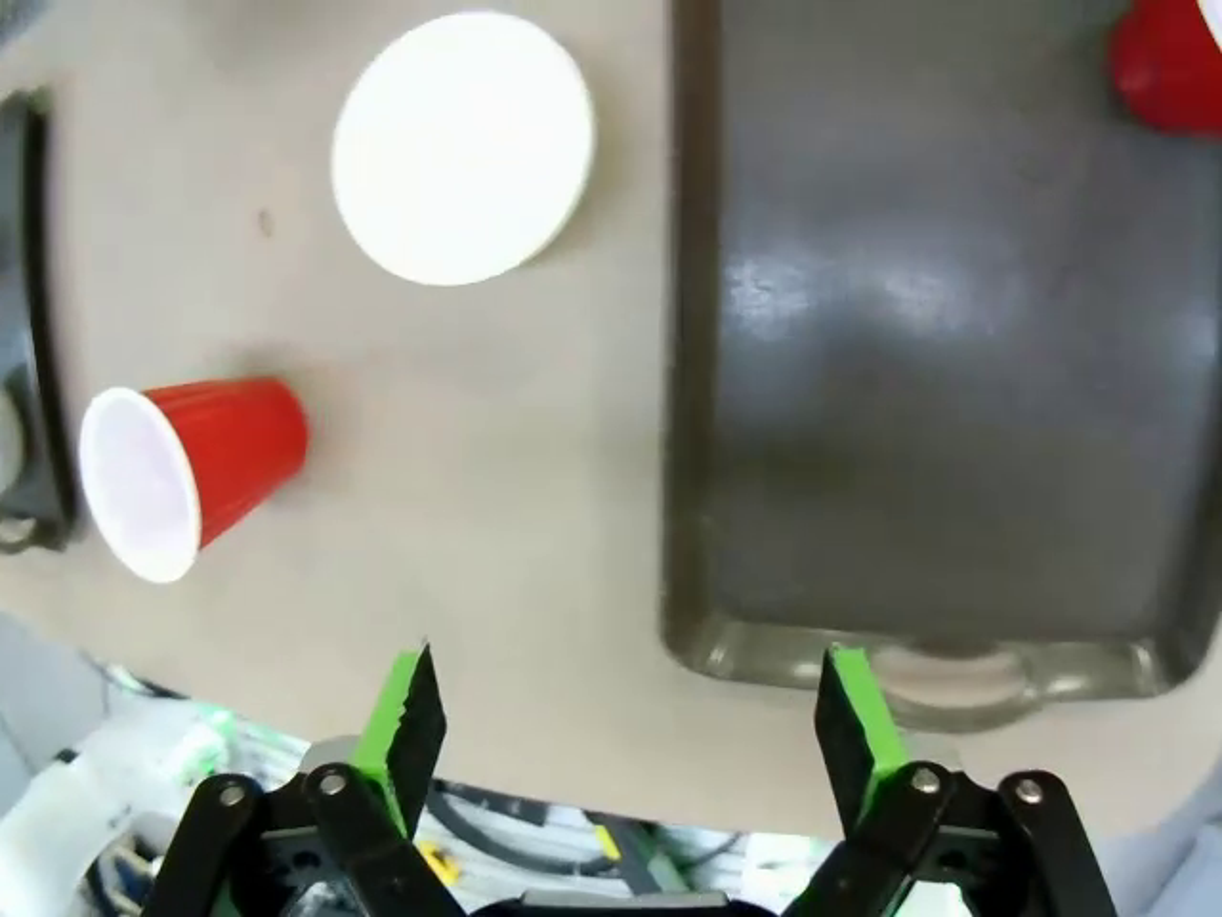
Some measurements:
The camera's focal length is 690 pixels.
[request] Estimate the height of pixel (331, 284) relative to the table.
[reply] Relative to the table, the height of pixel (331, 284) is 0.0 cm.
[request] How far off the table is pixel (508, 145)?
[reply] Relative to the table, the height of pixel (508, 145) is 5.1 cm.
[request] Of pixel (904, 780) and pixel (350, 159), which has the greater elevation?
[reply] The one that's higher is pixel (904, 780).
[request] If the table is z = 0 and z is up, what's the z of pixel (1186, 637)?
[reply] Measured up from the table, pixel (1186, 637) is at 1.5 cm.
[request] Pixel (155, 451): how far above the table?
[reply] Relative to the table, the height of pixel (155, 451) is 10.2 cm.
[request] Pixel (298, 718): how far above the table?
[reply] Pixel (298, 718) is 0.0 cm above the table.
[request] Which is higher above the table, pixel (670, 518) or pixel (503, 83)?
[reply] The one that's higher is pixel (503, 83).
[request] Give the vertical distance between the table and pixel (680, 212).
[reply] Pixel (680, 212) is 2.6 cm above the table.
